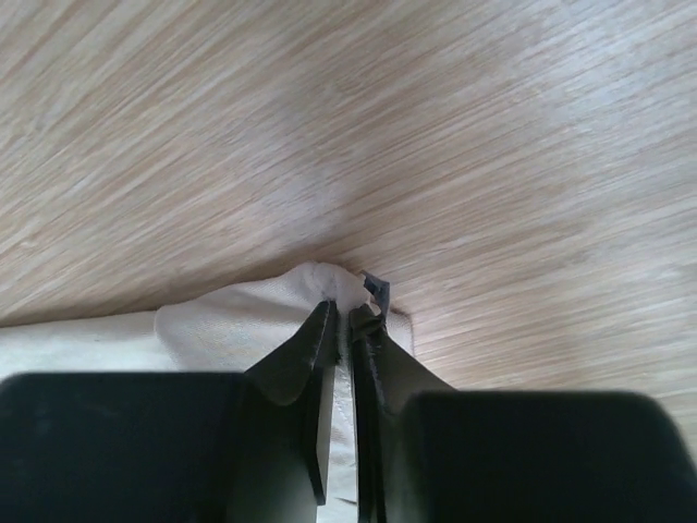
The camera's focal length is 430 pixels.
(1) What distance is the spot at [28, 112] from the camera at? Answer in cm.
Solution: 13.3 cm or so.
(2) What distance is the spot at [107, 231] from the camera at? Answer in cm.
Solution: 16.0 cm or so.
(3) What distance is the spot at [468, 123] from the camera at? Answer in cm.
Solution: 11.6 cm or so.
(4) What distance is the spot at [60, 128] from the camera at? Answer in cm.
Solution: 13.4 cm or so.
(5) What distance is the spot at [659, 208] from the camera at? Answer in cm.
Solution: 12.4 cm or so.
(6) What distance is the spot at [497, 177] from the camera at? Answer in cm.
Solution: 12.5 cm or so.
(7) Estimate the distance between the camera and the spot at [320, 130]. Answer in cm.
Solution: It's about 12.3 cm away.
